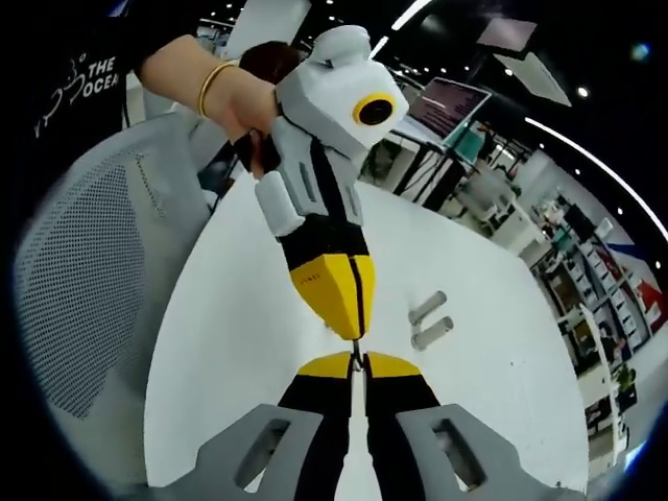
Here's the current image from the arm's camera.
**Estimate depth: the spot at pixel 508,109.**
roughly 108.1 centimeters

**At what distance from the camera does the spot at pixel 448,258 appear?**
roughly 48.4 centimeters

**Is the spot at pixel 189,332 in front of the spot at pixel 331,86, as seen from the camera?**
no

